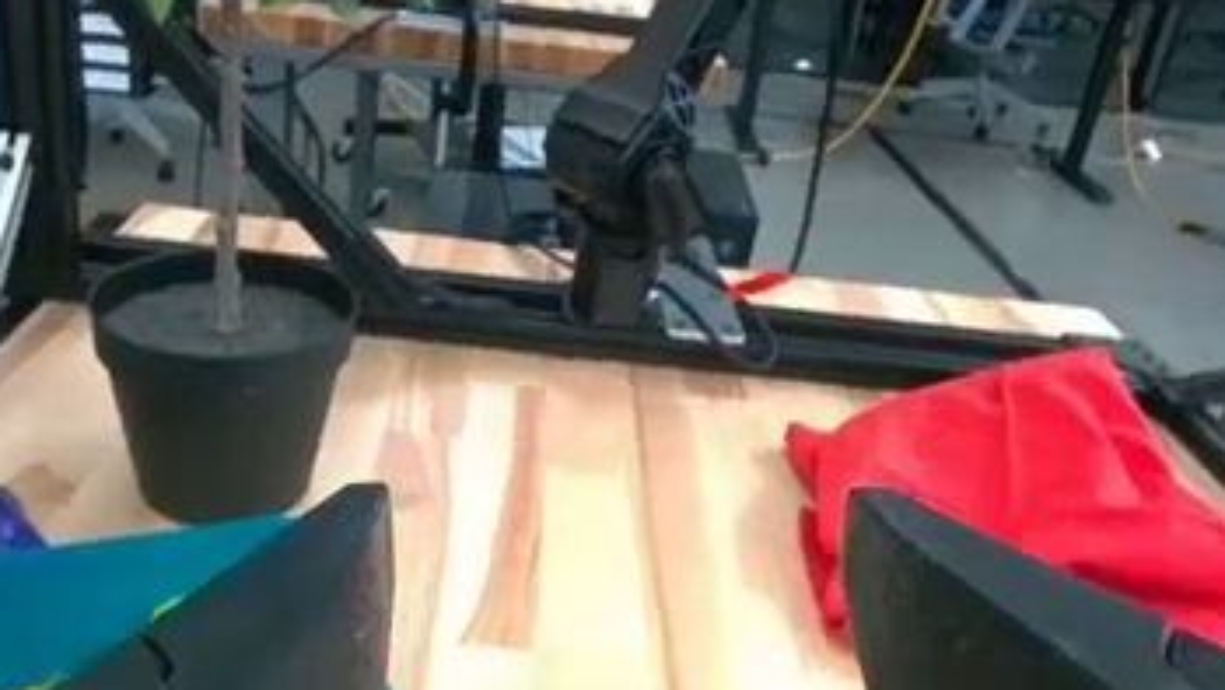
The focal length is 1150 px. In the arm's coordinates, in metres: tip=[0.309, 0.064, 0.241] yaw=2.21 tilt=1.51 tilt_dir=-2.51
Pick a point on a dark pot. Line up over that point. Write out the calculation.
Dark pot: at (229, 380)
Spot straight below the gripper: below the picture
Gap right in the picture ≈ -0.123 m
Gap up in the picture ≈ 0.336 m
Picture right, in the arm's axes = (cos(yaw), sin(yaw)) = (cos(2.21), sin(2.21)) = (-0.597, 0.803)
Picture up, in the arm's axes = (-sin(yaw), cos(yaw)) = (-0.803, -0.597)
Move = gap right × picture right + gap up × picture up = -0.123 × (-0.597, 0.803) + 0.336 × (-0.803, -0.597) = (-0.196, -0.299) m
Goal = tip + move = (0.309, 0.064) + (-0.196, -0.299) = (0.113, -0.235) m
Length of the move = √((-0.196)² + (-0.299)²) = 0.358 m
Lined up already (within 0.02 m)? 0.358 ≥ 0.02, so no
